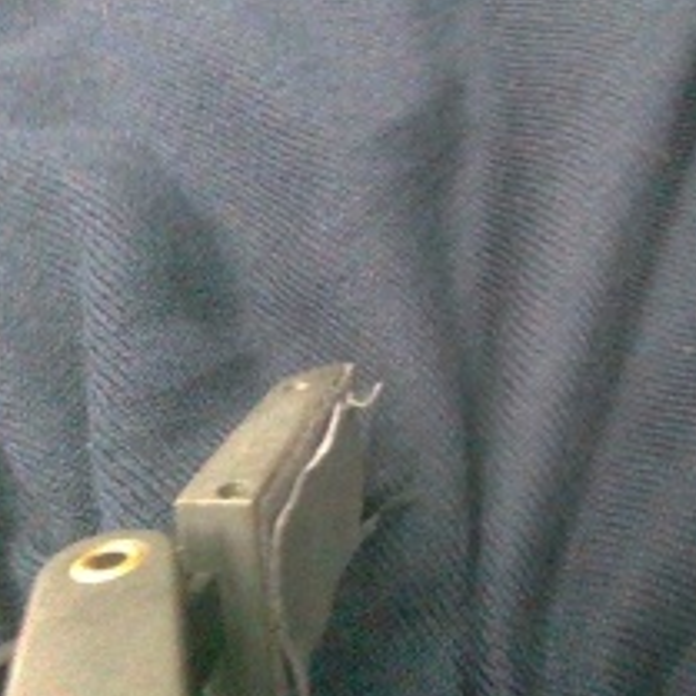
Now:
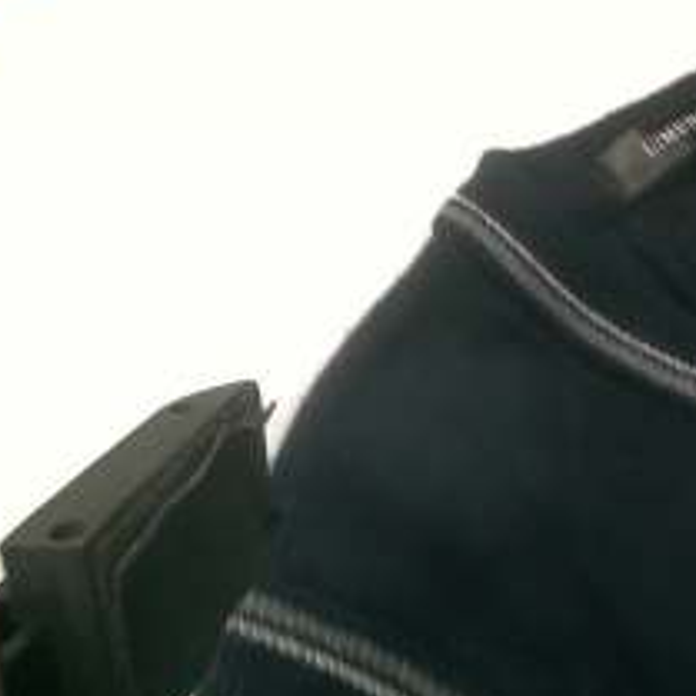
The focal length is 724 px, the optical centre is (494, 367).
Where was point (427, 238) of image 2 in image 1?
out of view
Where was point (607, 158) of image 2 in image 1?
out of view
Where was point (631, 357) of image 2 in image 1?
out of view
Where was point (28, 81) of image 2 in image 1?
out of view
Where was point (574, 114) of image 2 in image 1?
out of view
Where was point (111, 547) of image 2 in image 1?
on the gripper
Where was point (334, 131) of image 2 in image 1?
out of view
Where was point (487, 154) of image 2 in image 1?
out of view
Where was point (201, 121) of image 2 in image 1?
out of view
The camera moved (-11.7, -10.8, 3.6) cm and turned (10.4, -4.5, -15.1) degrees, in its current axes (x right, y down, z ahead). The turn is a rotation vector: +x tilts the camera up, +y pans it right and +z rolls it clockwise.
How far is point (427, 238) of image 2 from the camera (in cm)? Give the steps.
Same point in image 1: out of view, so can't triangulate
Depth ≈ 20.5 cm
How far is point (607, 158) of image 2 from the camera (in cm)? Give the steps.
Same point in image 1: out of view, so can't triangulate
Depth ≈ 22.4 cm
